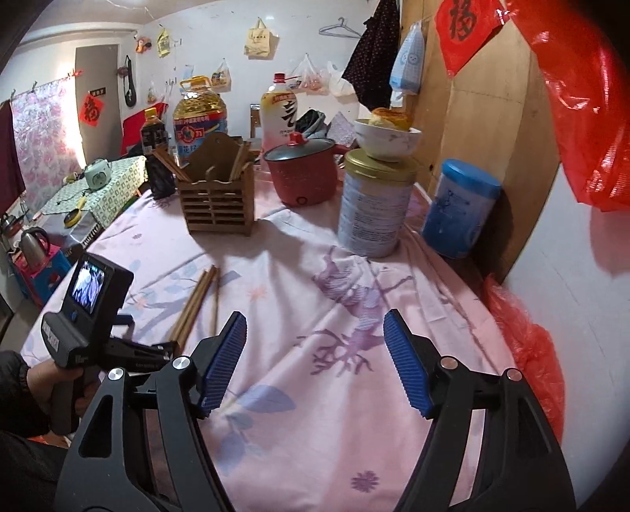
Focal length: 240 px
The camera sees pixel (153, 235) at a depth of 45.9 cm.
As for pixel (465, 166) and pixel (157, 120), the farther away is pixel (157, 120).
The straight-line distance between pixel (238, 114) and pixel (363, 112) is 133.8 cm.
The Euclidean distance from pixel (465, 166) to pixel (337, 119) measures 104.5 cm.
Looking at pixel (363, 112) and pixel (369, 378), what sits nearer the lens is pixel (369, 378).
The camera is separated from pixel (238, 114) by 227.1 cm.
In camera coordinates, pixel (337, 119) has a depth of 124.4 cm.
